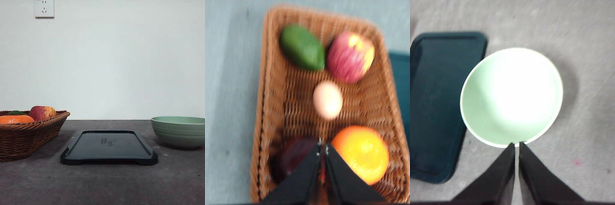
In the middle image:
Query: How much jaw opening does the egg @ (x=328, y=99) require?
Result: 4.4 centimetres
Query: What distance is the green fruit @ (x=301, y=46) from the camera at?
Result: 28.7 centimetres
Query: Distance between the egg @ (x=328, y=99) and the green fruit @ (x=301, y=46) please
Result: 8.8 centimetres
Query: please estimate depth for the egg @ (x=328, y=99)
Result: 28.1 centimetres
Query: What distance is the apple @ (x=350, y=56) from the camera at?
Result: 28.2 centimetres
